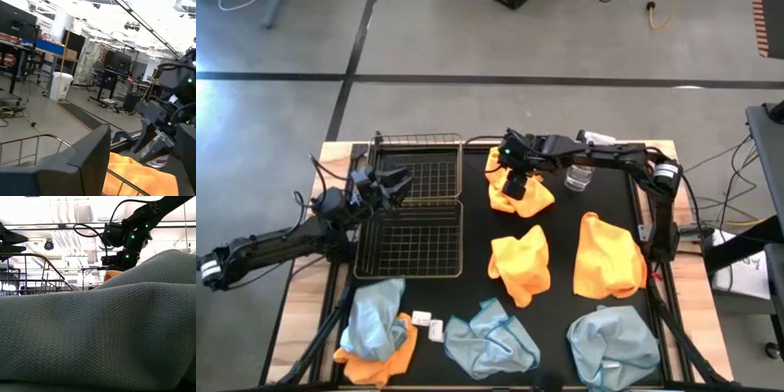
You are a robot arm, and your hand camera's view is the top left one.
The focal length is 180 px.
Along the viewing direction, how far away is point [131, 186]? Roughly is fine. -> Approx. 0.3 m.
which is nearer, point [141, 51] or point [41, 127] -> Point [41, 127].
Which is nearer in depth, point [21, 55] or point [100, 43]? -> Point [21, 55].
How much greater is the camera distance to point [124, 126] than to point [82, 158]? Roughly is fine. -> Approx. 3.4 m.
